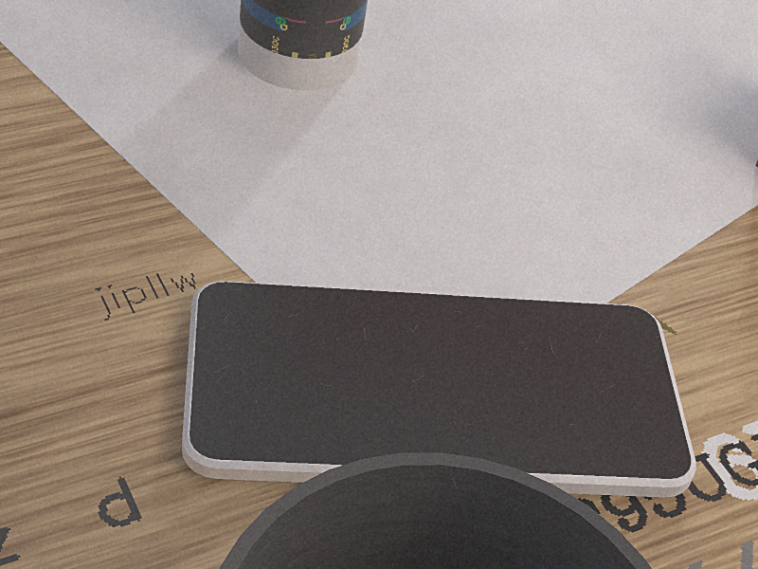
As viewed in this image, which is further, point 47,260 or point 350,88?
point 350,88

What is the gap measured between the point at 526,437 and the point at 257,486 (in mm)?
82

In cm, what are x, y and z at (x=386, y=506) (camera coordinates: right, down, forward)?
(0.1, 4.5, 27.8)

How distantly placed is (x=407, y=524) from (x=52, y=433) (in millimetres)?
155

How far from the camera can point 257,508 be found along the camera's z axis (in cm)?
39.2

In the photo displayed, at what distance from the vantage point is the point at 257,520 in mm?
256

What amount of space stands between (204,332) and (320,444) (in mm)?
54

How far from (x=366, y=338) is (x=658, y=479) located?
0.10 meters

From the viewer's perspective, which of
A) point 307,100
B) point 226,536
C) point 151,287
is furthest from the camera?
point 307,100

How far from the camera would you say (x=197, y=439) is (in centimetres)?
39.6

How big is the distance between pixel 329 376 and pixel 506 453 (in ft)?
0.19

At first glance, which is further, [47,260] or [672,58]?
[672,58]

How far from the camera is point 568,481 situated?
15.95 inches

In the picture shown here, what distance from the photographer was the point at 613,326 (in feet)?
1.48

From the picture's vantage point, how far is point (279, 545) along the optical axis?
0.870 ft

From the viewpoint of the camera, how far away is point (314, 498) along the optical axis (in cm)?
26.3

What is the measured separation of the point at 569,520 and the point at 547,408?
0.15 meters

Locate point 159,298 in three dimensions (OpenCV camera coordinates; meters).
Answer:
(-0.071, 0.004, 0.444)

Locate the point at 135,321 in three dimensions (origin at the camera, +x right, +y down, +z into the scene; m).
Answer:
(-0.077, 0.012, 0.436)

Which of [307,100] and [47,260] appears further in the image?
[307,100]

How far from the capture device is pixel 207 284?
17.34 inches

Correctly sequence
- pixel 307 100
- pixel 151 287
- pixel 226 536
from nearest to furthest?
1. pixel 226 536
2. pixel 151 287
3. pixel 307 100

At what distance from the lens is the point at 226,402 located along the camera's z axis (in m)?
0.41
